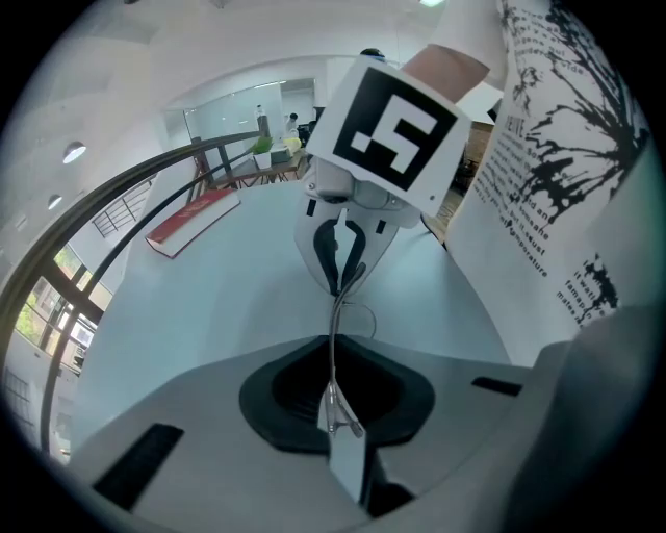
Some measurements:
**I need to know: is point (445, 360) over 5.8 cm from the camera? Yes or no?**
Yes.

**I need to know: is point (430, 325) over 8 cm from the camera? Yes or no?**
Yes.

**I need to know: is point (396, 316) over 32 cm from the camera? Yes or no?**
No.

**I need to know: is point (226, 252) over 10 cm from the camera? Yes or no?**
Yes.

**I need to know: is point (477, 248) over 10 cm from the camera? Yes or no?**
Yes.

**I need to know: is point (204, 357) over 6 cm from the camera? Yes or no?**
Yes.

